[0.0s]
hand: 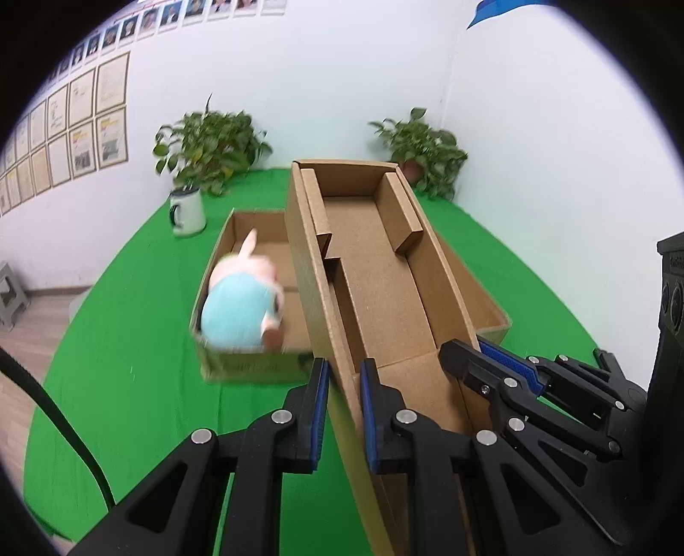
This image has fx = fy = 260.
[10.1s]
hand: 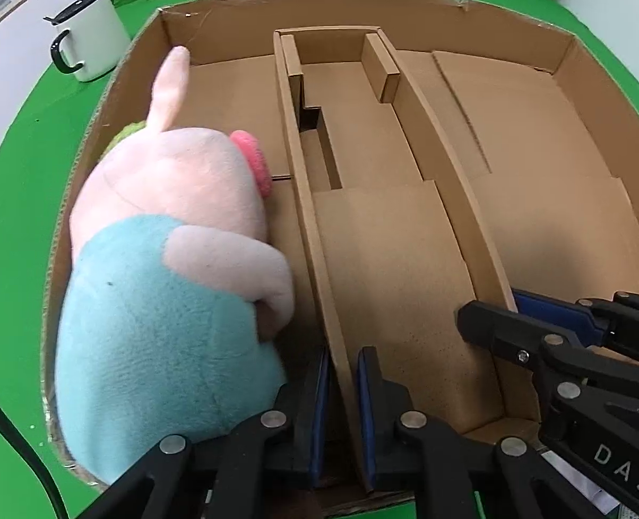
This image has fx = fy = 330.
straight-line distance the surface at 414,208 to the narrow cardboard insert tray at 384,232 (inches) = 1
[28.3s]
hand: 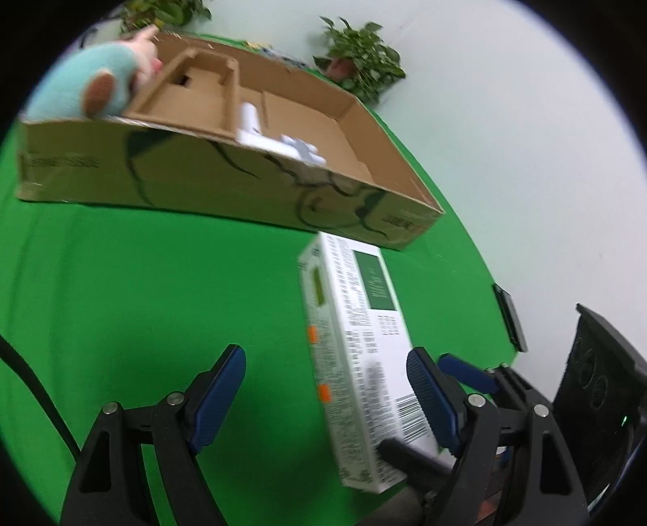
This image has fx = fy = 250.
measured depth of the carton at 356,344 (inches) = 6
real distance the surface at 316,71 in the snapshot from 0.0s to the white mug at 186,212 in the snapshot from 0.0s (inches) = 37
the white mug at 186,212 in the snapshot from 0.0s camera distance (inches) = 20
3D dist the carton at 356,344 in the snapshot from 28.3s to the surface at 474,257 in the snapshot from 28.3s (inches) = 21
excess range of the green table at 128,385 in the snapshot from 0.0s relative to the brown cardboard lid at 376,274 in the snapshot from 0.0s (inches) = 3
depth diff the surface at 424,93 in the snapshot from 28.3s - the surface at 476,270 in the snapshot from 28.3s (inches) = 8
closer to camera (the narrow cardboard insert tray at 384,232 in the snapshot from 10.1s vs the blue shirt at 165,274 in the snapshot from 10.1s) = blue shirt
